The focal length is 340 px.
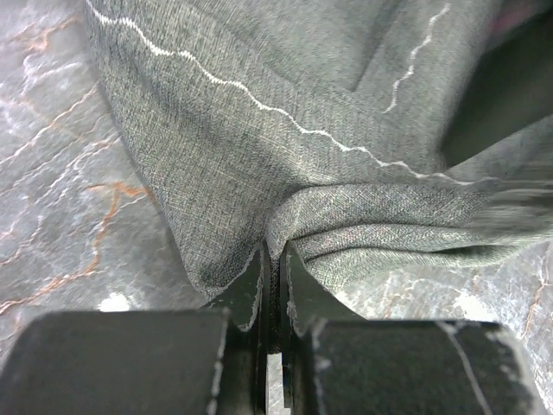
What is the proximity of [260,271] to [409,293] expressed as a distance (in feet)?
0.372

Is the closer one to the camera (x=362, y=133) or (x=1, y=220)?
(x=1, y=220)

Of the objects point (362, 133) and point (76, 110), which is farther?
point (362, 133)

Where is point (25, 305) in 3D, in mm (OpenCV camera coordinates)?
(-102, 39, 133)

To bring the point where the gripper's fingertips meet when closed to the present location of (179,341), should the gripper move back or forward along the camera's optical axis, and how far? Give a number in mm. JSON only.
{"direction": "back", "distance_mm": 117}

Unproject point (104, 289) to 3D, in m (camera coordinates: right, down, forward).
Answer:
(-0.075, 0.034, 0.142)

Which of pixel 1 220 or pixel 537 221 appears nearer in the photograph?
pixel 1 220

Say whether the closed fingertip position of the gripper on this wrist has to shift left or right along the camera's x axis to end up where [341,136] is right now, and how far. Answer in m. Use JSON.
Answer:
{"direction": "right", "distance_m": 0.032}

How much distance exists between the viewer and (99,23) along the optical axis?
0.457 feet

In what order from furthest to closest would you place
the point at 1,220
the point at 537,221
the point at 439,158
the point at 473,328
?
the point at 439,158, the point at 537,221, the point at 1,220, the point at 473,328

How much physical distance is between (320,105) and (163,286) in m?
0.113

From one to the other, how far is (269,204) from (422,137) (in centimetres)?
9.6

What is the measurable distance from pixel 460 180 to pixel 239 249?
129mm

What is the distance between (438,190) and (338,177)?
4.8 centimetres

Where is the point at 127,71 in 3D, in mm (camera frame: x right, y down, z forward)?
(-66, -59, 143)

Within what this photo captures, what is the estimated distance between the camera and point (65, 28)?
14.5 centimetres

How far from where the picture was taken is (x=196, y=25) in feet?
0.490

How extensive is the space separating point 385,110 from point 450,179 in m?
0.053

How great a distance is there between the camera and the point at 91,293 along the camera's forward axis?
141 mm

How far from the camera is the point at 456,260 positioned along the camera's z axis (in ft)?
0.573

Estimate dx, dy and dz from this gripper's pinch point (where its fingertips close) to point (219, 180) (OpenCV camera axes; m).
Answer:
(-0.027, -0.032, 0.005)

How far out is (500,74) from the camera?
137 millimetres

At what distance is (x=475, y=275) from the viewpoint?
20.1 centimetres

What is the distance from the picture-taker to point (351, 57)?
0.181 metres

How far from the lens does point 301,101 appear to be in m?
0.165

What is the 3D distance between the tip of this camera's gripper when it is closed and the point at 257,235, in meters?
0.013

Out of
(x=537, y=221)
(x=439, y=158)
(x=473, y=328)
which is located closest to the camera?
(x=473, y=328)
